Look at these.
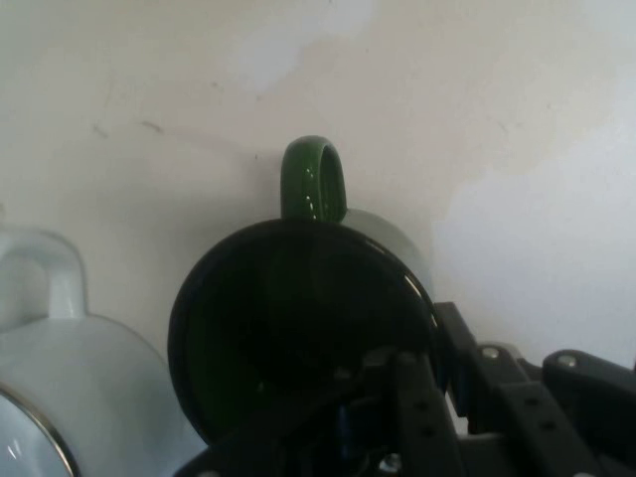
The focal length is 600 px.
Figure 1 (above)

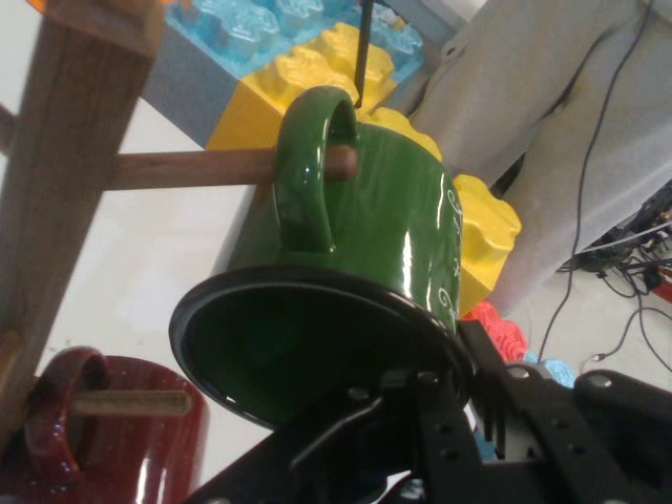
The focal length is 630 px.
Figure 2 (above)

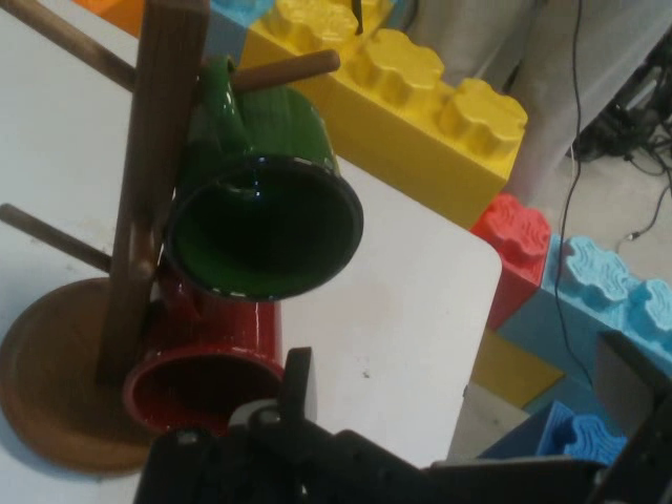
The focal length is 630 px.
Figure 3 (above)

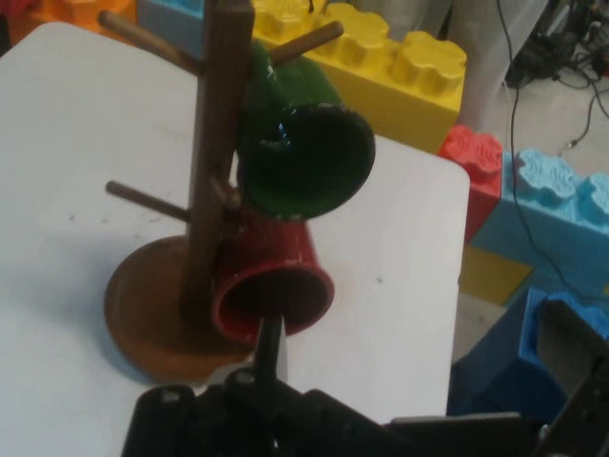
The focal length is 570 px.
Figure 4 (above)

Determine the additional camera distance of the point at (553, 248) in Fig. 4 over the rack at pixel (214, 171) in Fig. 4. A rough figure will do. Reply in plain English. The point at (553, 248) in Fig. 4 sits deeper in the scene than the rack at pixel (214, 171) in Fig. 4, by 783 mm.
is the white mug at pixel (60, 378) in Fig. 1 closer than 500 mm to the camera yes
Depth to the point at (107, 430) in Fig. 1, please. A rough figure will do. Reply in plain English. Looking through the camera, the point at (107, 430) in Fig. 1 is about 217 mm away.
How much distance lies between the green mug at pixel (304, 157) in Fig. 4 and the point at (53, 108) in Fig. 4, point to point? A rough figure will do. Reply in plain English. The Euclidean distance from the green mug at pixel (304, 157) in Fig. 4 to the point at (53, 108) in Fig. 4 measures 386 mm.
